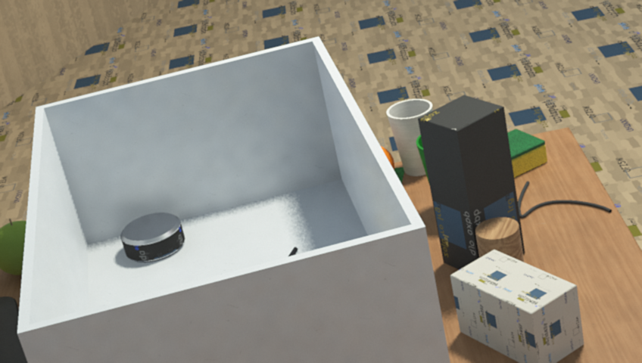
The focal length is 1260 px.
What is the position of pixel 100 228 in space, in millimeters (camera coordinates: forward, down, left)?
(1807, 68, 315)

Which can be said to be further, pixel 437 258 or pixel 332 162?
pixel 332 162

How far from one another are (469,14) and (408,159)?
2.895 meters

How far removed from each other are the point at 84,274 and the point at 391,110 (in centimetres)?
48.6

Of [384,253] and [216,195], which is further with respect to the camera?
[216,195]

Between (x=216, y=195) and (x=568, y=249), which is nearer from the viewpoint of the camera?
(x=568, y=249)

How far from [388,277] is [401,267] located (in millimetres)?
17

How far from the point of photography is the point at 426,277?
48.91 inches

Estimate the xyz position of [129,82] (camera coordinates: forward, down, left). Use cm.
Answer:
(467.6, -36.8, 71.0)

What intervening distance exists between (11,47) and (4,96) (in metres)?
0.187

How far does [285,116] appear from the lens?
1785 mm

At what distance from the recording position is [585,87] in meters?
3.841

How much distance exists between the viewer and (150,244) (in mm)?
1712

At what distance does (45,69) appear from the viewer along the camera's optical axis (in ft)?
16.053

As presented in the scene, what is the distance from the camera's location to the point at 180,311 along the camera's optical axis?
3.970 feet

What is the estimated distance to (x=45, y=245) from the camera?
4.664ft

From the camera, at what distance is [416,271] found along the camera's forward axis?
123.8 centimetres
